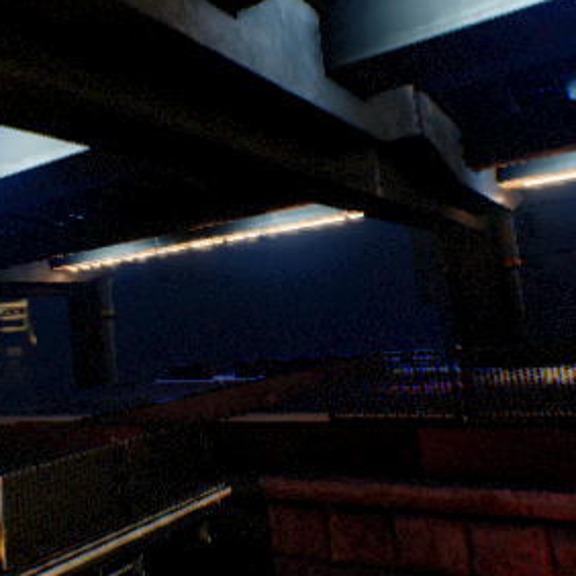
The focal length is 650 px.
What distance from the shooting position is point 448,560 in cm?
1129

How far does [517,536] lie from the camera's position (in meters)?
10.8

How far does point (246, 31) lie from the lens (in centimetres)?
1008

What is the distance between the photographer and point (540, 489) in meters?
10.6

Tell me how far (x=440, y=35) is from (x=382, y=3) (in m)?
1.31

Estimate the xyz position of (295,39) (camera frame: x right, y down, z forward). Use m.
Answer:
(0.09, -4.51, 11.72)

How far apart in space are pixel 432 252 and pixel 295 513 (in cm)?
3405

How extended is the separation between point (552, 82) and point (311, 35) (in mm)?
10977

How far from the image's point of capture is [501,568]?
10.9 meters

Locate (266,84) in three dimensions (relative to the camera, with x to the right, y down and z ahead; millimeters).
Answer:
(-394, -3382, 10708)

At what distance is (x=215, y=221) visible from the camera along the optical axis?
1132 inches

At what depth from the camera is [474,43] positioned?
1244cm

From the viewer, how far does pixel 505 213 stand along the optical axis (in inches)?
1266

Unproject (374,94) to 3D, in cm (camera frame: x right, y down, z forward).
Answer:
(183, -427, 1454)

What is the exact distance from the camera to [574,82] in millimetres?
20006

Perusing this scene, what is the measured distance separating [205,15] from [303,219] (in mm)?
22477
